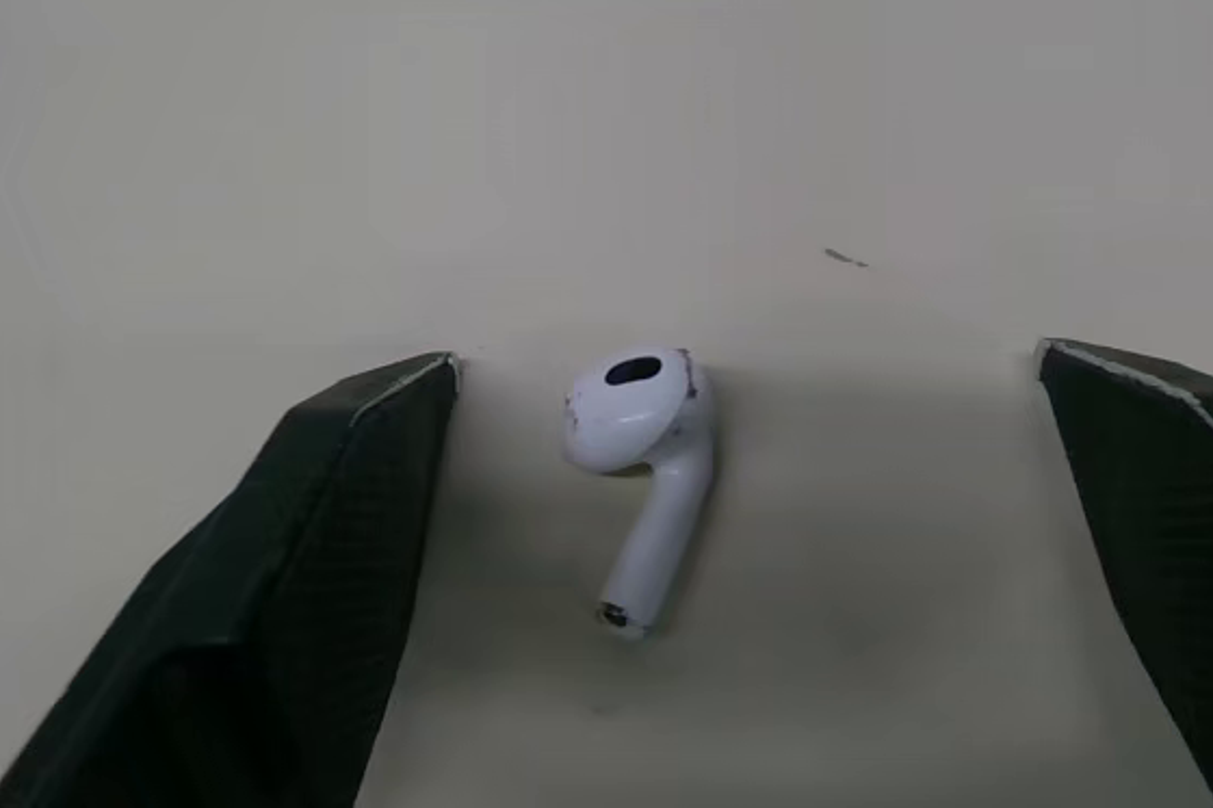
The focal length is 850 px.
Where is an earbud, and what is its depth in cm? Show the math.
Location: (642, 408)
Edge pixels: (640, 352), (640, 637)
Size in pixels = 637 − 352 = 285 px
Real size ≈ 2.9 cm
Distance = focal length × real size ÷ size in pixels = 850 × 2.9 ÷ 285 = 8.6 cm
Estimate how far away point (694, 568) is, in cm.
9.2
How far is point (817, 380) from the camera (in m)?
0.100
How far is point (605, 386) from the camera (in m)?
0.088
